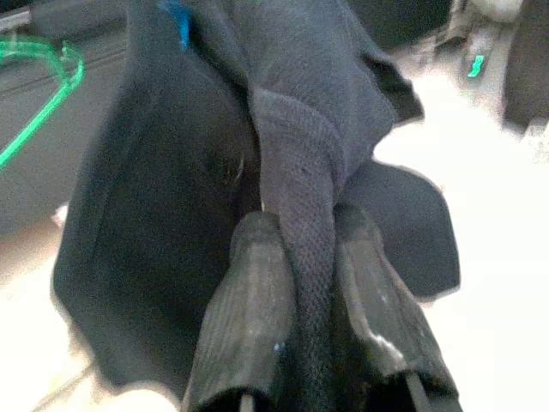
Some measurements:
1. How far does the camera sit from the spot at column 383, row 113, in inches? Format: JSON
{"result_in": 4.6}
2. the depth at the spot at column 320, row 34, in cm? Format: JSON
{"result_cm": 9.5}
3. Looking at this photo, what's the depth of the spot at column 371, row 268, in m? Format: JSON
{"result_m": 0.062}
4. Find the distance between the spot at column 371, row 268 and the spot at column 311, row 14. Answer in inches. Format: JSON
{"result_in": 3.0}
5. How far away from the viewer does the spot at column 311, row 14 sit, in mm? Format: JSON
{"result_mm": 99}
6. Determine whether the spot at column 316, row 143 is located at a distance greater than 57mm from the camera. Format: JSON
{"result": true}
